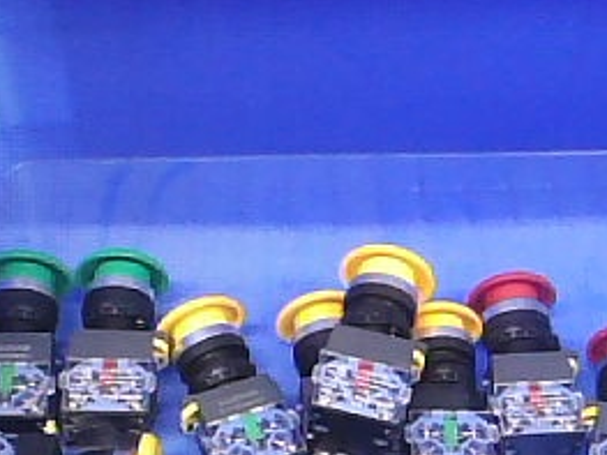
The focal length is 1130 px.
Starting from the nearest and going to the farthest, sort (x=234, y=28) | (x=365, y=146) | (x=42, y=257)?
(x=42, y=257)
(x=234, y=28)
(x=365, y=146)

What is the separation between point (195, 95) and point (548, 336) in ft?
0.64

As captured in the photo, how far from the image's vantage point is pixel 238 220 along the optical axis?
532 mm

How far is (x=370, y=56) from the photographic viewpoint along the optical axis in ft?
1.69

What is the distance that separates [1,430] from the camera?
1.400 ft

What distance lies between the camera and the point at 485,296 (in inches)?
18.70

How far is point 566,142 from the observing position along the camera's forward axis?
56.0 centimetres

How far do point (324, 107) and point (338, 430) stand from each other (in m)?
0.18

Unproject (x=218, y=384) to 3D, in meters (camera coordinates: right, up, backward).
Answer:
(-0.033, -0.061, -0.441)

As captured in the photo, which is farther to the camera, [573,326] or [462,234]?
[462,234]

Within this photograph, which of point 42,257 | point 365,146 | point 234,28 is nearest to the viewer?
point 42,257

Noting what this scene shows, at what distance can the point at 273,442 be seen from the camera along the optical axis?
420mm

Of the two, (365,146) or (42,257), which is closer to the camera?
(42,257)

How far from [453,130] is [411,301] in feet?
0.46

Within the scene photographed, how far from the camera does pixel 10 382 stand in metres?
0.43

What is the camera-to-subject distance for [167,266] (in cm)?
51.1

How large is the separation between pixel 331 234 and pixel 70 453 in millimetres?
163

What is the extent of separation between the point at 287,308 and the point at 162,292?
6.6 cm

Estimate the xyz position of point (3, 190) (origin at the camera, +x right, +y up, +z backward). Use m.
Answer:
(-0.139, 0.017, -0.535)

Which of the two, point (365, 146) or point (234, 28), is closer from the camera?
point (234, 28)

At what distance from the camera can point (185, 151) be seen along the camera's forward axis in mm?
554

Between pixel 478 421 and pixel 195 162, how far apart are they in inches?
7.98

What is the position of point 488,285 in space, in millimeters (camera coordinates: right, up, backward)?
(78, -24, -473)
